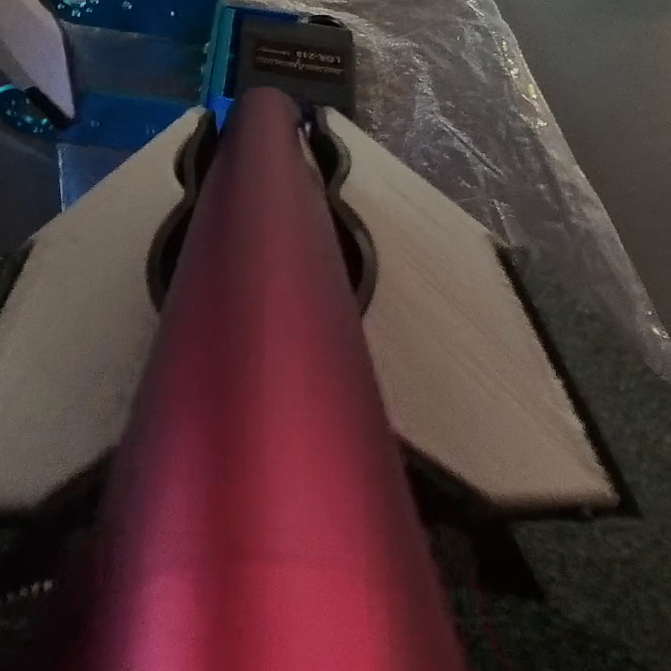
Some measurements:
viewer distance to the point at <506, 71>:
24.8 centimetres.
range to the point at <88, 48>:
21.9 centimetres.
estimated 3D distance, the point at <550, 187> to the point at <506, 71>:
5.3 centimetres.
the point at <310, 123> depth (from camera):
13.2 centimetres.
